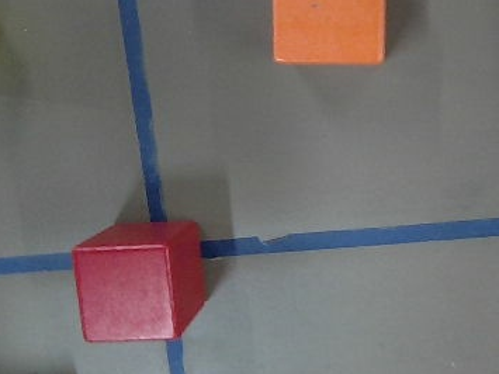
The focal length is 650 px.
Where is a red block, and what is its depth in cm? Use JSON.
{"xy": [138, 272], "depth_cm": 31.2}
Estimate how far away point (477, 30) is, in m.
0.33
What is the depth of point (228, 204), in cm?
35.4
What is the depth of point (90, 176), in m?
0.36
